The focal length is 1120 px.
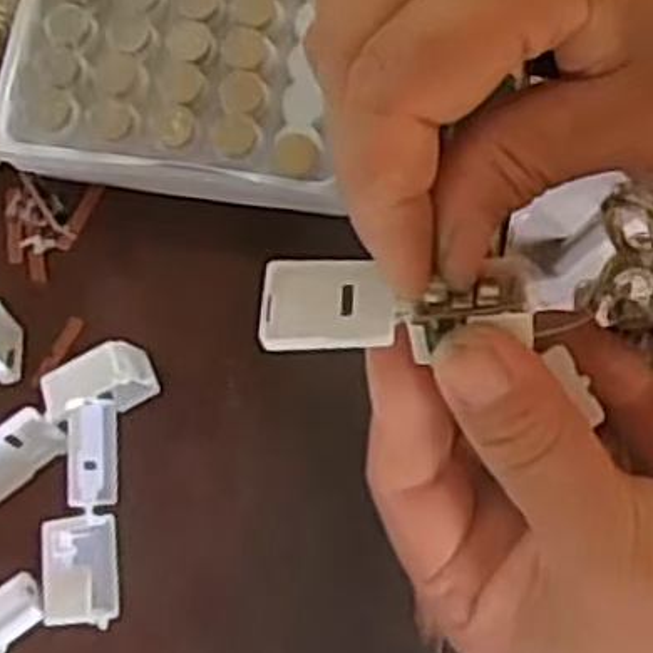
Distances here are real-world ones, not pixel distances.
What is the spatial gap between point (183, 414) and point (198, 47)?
0.326 feet

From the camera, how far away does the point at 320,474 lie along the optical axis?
318mm

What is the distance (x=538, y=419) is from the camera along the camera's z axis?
220 mm

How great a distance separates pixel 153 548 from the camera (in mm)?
310

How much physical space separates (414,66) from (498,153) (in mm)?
33

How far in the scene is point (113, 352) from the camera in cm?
29.7

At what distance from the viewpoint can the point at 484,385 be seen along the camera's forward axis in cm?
22.0

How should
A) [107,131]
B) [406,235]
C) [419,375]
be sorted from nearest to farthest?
[406,235] < [419,375] < [107,131]

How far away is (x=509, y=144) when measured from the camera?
0.708 feet

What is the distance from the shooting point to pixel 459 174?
21.6 cm

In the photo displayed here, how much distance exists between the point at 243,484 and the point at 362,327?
0.332 ft

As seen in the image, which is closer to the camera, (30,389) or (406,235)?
(406,235)

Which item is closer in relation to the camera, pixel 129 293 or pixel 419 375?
pixel 419 375

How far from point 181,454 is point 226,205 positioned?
6.9cm

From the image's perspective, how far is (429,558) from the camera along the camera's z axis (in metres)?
0.255

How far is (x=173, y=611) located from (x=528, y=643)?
0.101 meters

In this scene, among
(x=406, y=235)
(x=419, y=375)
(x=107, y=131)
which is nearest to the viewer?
(x=406, y=235)

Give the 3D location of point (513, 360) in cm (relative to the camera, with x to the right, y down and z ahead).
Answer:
(3.7, 0.7, 21.9)

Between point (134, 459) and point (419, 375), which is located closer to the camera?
point (419, 375)

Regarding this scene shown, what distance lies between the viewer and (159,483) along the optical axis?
313mm

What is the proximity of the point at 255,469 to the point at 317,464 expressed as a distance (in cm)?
1.7

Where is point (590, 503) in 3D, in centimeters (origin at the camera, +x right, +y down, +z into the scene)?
(5.2, 3.4, 22.1)

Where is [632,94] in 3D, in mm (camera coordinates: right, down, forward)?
(58, -44, 207)
